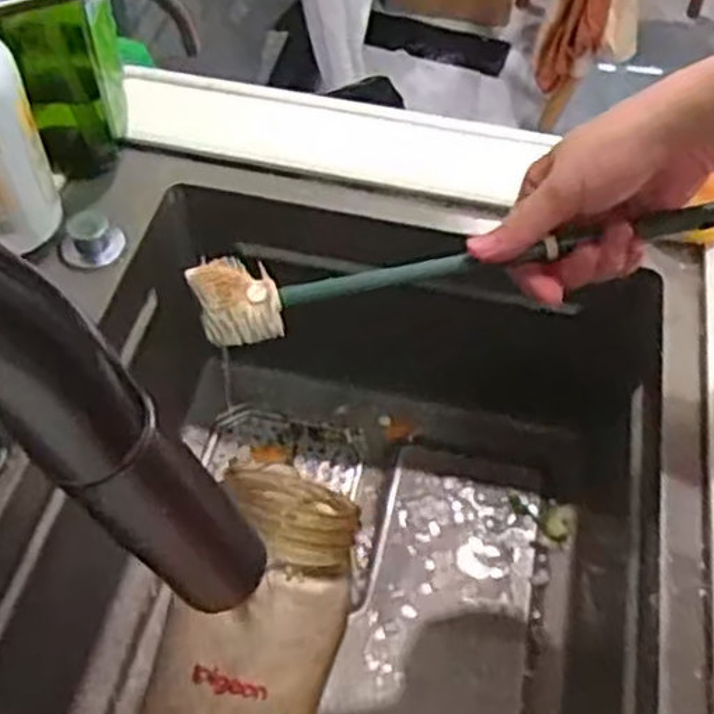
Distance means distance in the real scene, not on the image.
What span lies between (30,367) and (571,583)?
595mm

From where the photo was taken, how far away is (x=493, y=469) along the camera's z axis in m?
0.769

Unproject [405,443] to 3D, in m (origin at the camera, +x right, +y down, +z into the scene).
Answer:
(0.041, 0.070, 0.780)

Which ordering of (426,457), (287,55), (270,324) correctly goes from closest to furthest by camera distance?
1. (270,324)
2. (426,457)
3. (287,55)

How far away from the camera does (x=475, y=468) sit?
0.769 m

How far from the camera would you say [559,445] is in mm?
778

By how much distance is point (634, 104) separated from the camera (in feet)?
1.497

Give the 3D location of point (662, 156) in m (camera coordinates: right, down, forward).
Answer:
(0.152, -0.099, 0.449)

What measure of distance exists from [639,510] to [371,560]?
0.231 meters

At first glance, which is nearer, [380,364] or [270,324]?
[270,324]

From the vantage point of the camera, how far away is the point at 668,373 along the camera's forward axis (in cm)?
57.6

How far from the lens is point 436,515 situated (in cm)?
74.9

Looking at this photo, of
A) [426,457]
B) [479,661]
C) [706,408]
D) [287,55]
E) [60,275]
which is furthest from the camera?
[287,55]

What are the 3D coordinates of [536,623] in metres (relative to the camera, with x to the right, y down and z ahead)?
(0.131, 0.192, 0.695)

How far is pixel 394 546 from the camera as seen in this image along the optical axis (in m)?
0.734

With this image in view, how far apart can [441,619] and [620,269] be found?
0.325 meters

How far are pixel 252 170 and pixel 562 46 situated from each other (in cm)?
104.5

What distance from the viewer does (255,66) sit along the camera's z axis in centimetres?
190.3

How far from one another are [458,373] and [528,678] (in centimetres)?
24.9

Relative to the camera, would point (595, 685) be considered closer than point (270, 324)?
No

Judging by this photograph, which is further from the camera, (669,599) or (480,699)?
(480,699)

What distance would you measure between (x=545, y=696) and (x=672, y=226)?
347mm

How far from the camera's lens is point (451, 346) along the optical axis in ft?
2.632
